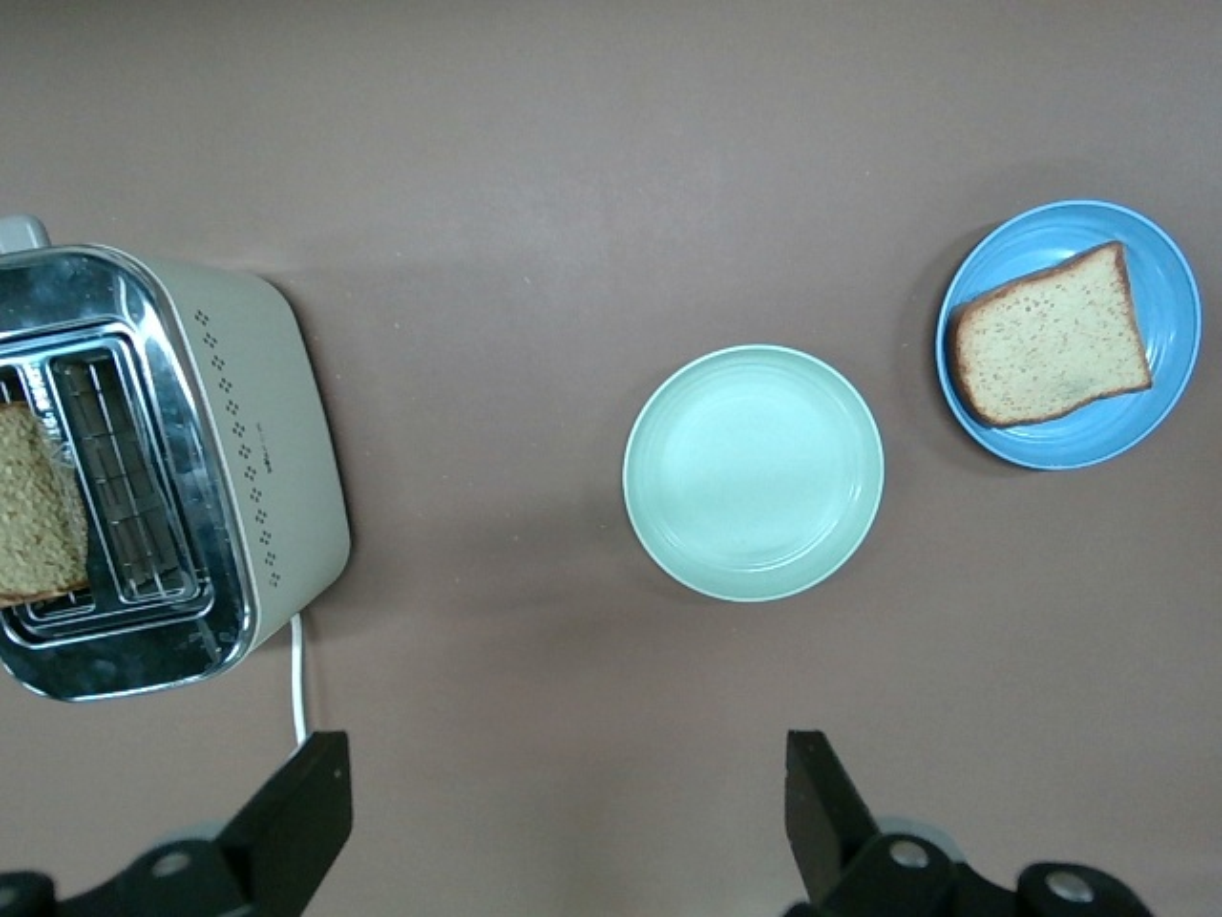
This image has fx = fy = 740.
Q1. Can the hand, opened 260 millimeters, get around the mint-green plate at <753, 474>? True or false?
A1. True

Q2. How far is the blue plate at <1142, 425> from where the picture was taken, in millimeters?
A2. 568 millimeters

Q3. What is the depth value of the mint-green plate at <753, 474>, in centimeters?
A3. 58.3 centimeters

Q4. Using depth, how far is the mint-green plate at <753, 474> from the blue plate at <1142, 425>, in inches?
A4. 11.9 inches

